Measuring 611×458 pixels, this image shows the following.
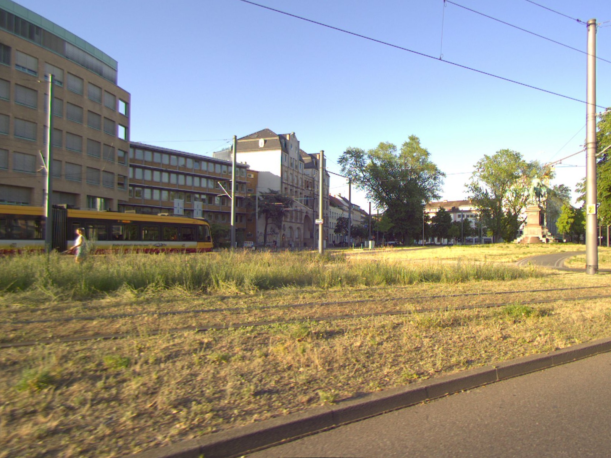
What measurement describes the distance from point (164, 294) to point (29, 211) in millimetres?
22059

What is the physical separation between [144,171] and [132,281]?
207ft

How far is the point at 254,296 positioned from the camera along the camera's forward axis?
8.54 metres

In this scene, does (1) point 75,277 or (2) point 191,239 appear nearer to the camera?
(1) point 75,277

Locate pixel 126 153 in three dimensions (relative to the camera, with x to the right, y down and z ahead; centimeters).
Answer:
(-2648, -1086, 5743)

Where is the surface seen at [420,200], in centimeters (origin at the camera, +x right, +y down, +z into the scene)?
(2248, -536, 7217)

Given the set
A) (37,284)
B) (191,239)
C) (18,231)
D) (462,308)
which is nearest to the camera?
(462,308)

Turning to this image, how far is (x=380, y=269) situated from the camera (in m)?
13.1

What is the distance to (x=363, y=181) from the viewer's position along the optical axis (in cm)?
7133

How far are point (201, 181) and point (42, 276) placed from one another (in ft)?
223

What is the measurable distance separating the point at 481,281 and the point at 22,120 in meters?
49.7

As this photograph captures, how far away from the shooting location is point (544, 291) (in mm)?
9972

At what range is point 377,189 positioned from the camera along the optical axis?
7173cm

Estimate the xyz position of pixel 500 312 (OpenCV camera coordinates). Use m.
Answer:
(3.60, 1.49, 6.76)

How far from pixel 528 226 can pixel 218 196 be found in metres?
55.3

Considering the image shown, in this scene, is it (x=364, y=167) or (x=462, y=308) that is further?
(x=364, y=167)

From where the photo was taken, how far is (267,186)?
78236 millimetres

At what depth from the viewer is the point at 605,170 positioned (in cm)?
3777

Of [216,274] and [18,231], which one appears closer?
[216,274]

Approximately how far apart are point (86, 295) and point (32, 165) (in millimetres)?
44605

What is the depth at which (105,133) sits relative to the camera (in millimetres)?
52934

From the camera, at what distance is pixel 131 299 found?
7912 millimetres

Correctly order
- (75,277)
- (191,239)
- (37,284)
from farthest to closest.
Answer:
(191,239), (75,277), (37,284)
